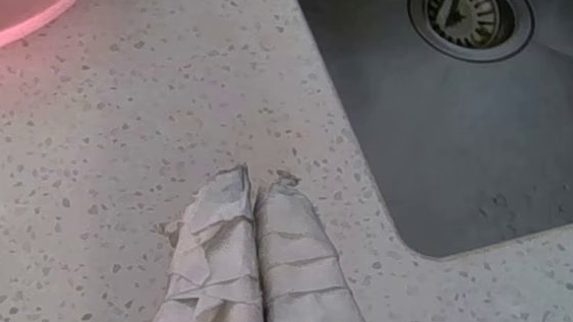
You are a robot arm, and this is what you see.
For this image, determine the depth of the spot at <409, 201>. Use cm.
56.0 cm
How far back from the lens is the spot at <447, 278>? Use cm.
28.9 cm
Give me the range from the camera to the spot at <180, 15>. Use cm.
34.5 cm
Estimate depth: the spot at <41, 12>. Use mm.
296 mm
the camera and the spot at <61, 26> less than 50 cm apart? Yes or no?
yes
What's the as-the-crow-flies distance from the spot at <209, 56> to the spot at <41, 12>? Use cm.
8.4 cm
